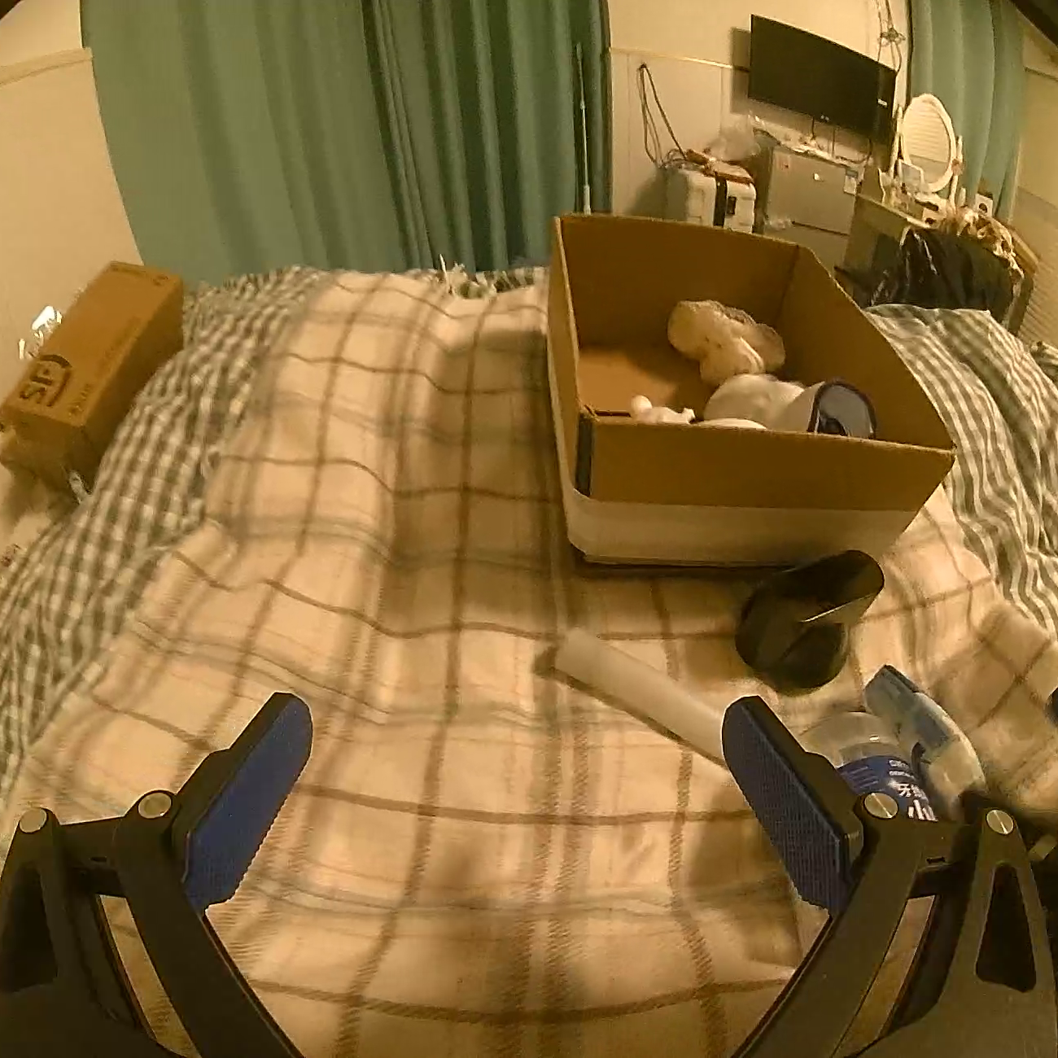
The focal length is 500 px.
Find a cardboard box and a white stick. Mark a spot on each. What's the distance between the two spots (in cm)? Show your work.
Cardboard box: pixel (645, 494), depth ≈ 19.7 cm
White stick: pixel (609, 670), depth ≈ 21.1 cm
Gap in the image plane ≈ 7.5 cm
Depth gap = 21.1 - 19.7 = 1.4 cm
Total distance = √(gap in the image plane² + depth gap²) = √(7.5² + 1.4²) = 7.6 cm
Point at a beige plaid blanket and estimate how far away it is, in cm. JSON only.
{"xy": [491, 865], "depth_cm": 16.0}
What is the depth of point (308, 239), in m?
1.07
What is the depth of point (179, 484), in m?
0.29
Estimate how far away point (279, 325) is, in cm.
34.1
